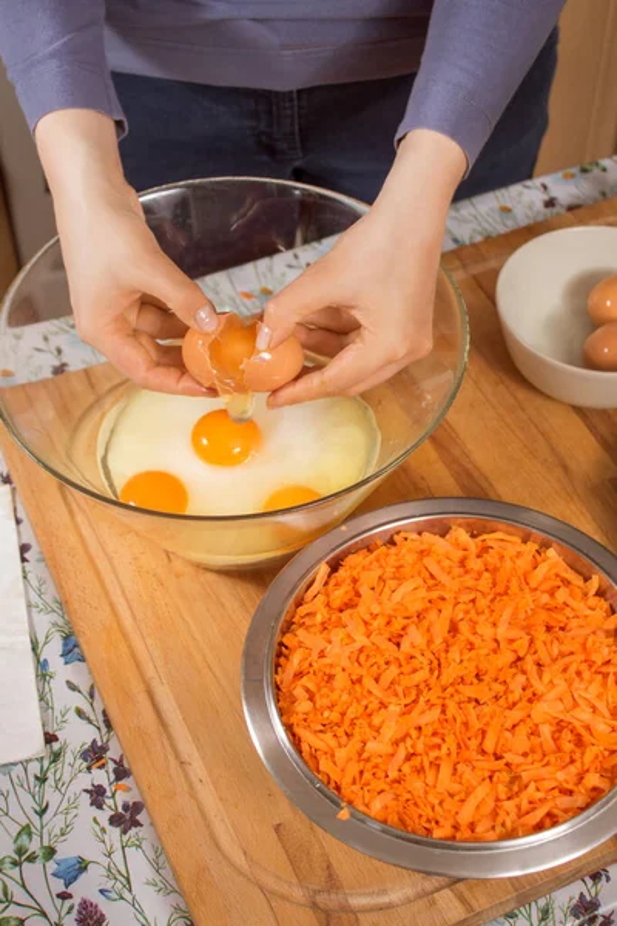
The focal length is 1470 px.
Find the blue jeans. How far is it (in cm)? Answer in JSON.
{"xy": [309, 131], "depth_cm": 99.2}
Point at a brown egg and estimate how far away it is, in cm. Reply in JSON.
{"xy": [239, 358], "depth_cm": 81.5}
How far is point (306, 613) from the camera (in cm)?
79.0
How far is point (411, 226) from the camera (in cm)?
76.9
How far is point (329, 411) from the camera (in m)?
0.885
